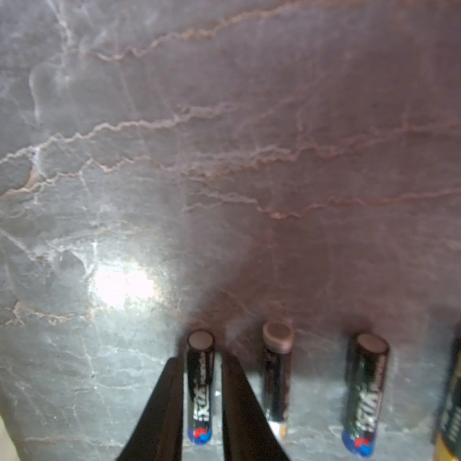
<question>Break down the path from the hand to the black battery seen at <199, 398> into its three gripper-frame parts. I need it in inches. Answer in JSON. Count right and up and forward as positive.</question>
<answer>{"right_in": 0.0, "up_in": -0.1, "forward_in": -0.3}</answer>
